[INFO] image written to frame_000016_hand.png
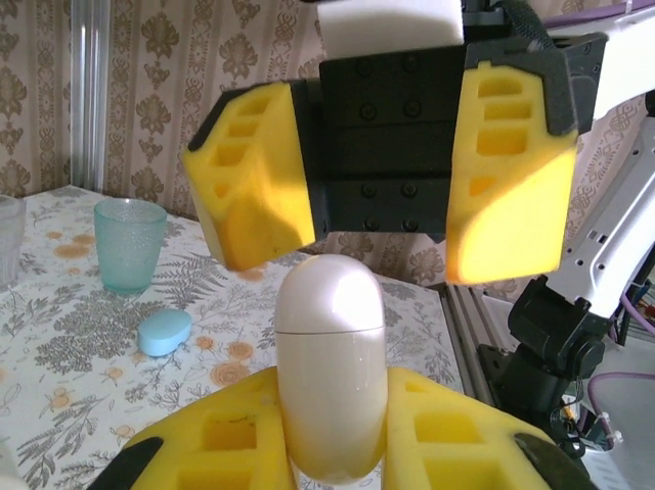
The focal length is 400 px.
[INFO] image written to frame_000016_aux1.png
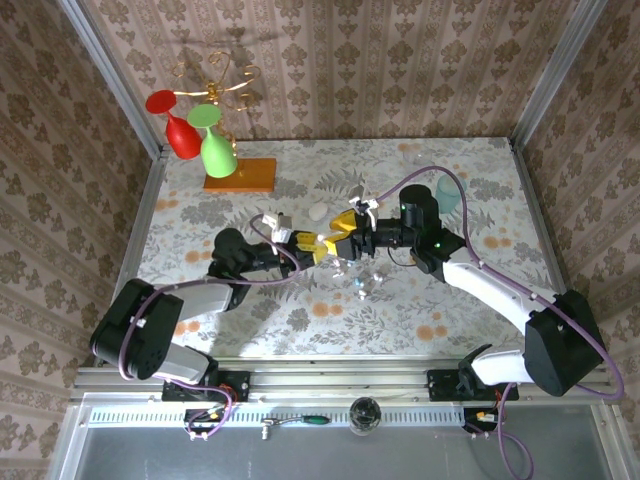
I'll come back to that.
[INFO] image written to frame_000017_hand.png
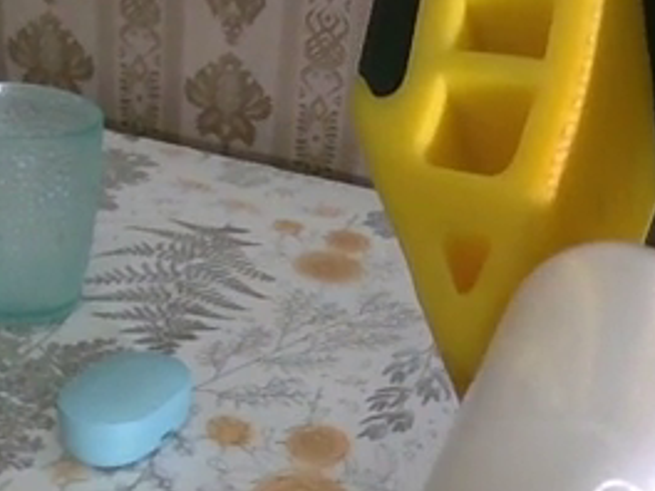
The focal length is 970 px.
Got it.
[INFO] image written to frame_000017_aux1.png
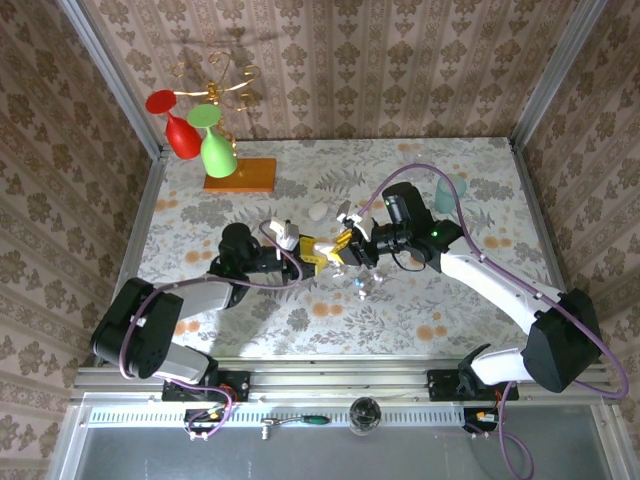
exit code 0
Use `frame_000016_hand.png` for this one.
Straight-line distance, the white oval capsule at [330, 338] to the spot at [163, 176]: 78 cm.
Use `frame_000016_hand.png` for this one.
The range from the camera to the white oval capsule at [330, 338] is 7 cm.
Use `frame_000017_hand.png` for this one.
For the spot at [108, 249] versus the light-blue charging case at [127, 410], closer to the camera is the light-blue charging case at [127, 410].
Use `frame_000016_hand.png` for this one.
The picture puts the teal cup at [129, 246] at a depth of 44 cm.
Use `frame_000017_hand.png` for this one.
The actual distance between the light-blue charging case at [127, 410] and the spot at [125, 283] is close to 16 cm.
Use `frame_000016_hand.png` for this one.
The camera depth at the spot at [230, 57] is 68 cm.
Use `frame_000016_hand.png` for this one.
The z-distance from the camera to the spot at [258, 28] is 66 cm.
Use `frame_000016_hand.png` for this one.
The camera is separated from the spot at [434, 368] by 49 cm.
